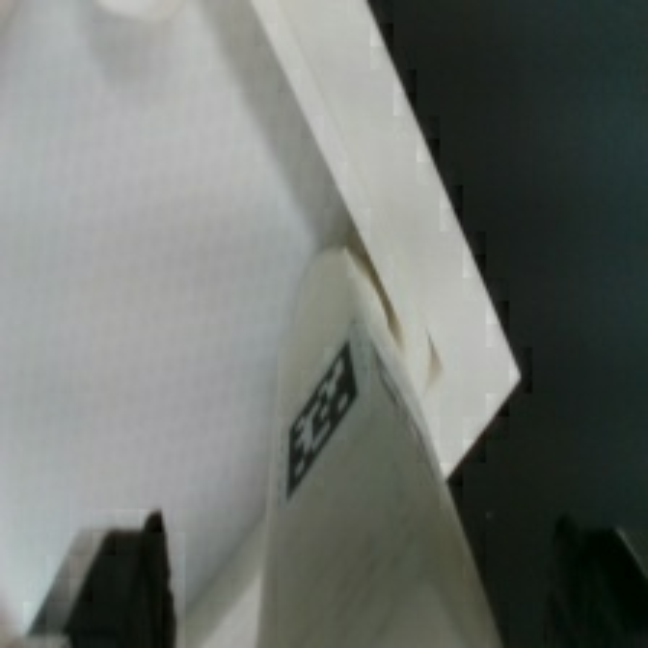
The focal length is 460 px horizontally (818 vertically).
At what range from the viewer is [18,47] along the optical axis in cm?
15.9

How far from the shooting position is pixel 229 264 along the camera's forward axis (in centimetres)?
17.6

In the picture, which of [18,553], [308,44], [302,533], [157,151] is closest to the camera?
[302,533]

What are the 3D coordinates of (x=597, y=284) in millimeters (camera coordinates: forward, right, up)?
(191, 112, 8)

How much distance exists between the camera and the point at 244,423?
7.35 inches

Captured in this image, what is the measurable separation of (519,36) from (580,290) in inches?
2.56

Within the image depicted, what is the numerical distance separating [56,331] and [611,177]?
22.1cm

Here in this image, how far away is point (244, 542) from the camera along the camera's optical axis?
0.19m

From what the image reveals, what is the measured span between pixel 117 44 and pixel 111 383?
0.07 meters

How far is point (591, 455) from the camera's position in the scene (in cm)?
20.3

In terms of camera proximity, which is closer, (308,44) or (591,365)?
(308,44)

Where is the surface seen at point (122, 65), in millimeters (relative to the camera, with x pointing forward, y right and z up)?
(162, -73, 51)

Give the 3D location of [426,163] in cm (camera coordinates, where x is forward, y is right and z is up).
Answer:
(15.2, 3.2, 2.9)

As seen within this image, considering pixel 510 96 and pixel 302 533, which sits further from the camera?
pixel 510 96

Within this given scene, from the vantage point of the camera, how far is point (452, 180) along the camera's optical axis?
18.0 centimetres

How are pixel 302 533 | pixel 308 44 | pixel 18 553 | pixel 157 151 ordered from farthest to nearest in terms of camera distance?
pixel 18 553
pixel 157 151
pixel 308 44
pixel 302 533

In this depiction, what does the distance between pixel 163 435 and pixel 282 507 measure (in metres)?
0.10

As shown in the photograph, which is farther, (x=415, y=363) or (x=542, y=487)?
(x=542, y=487)

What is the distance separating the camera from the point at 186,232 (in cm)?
17.3

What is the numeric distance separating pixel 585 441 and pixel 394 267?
0.11 metres

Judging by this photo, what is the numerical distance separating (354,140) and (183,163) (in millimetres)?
65

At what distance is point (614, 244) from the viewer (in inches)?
7.42

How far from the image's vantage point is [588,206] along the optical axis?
185mm
